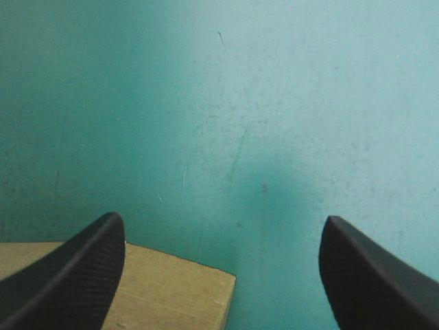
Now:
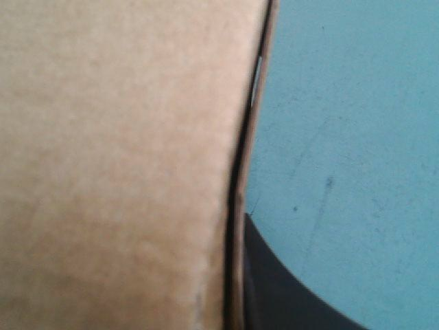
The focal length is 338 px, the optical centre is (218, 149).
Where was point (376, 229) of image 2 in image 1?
[320, 221]
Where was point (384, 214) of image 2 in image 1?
[324, 204]
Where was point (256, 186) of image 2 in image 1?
[198, 213]
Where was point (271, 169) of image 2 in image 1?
[208, 192]
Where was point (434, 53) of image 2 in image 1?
[340, 19]
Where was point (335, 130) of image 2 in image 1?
[257, 135]
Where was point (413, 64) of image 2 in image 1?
[319, 39]
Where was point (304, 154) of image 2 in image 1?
[235, 168]
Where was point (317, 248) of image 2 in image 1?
[269, 254]
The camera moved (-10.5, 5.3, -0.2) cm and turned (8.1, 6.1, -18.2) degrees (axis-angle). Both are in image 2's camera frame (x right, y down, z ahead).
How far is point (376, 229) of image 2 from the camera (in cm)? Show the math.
Same point in image 1: (320, 221)
Lens distortion: small
With the camera's turn undone = (320, 221) rotated by (-8.1, -6.1, 18.2) degrees = (251, 294)
Shift in x = 251 − 376 = -125 px
Pixels from centre = 251 − 218 = 33 px
Depth = (focal length × move right − pixels from centre × move ahead) ÷ shift = (338 × (-10.5) − 33 × (-0.2)) ÷ (-125) = (-3549 − (-6.6)) ÷ (-125) = -3542.4 ÷ (-125) = 28.3 cm
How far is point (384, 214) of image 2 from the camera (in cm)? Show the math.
Same point in image 1: (324, 204)
Lens distortion: small
With the camera's turn undone = (324, 204) rotated by (-8.1, -6.1, 18.2) degrees = (259, 277)
Shift in x = 259 − 384 = -125 px
Pixels from centre = 259 − 218 = 41 px
Depth = (focal length × move right − pixels from centre × move ahead) ÷ shift = (338 × (-10.5) − 41 × (-0.2)) ÷ (-125) = (-3549 − (-8.2)) ÷ (-125) = -3540.8 ÷ (-125) = 28.3 cm
